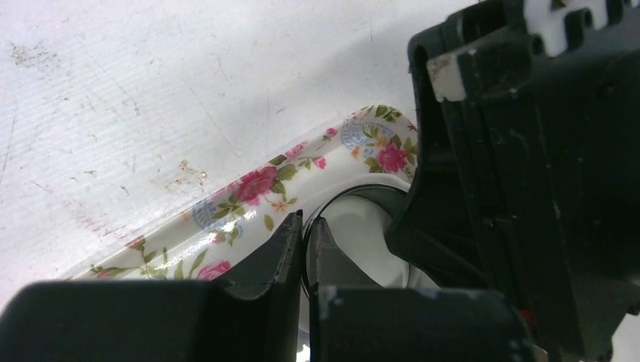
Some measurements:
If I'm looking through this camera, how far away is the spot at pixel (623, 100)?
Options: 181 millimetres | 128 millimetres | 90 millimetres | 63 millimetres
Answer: 63 millimetres
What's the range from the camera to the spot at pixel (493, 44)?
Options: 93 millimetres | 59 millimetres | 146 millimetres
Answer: 59 millimetres
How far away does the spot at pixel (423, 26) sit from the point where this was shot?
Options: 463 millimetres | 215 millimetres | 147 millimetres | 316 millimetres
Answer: 215 millimetres
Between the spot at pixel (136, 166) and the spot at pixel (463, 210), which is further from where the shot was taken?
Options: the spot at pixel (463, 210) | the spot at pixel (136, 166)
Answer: the spot at pixel (136, 166)
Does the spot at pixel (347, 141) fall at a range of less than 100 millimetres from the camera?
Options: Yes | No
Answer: No
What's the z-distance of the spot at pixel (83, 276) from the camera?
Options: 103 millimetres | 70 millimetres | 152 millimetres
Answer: 152 millimetres
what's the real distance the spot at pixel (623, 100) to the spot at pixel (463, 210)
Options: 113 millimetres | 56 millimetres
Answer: 56 millimetres
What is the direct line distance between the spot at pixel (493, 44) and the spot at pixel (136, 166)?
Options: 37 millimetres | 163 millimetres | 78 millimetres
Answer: 163 millimetres
